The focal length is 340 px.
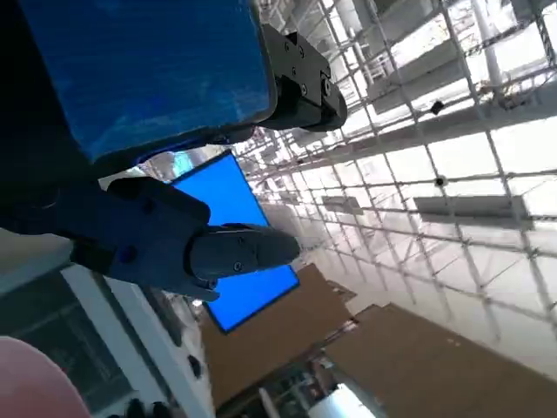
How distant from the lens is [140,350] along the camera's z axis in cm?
93.3

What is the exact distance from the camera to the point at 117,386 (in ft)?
3.253

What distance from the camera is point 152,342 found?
36.26 inches

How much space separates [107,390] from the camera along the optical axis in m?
0.986

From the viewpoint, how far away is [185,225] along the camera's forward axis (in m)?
0.094

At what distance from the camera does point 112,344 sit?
911 millimetres
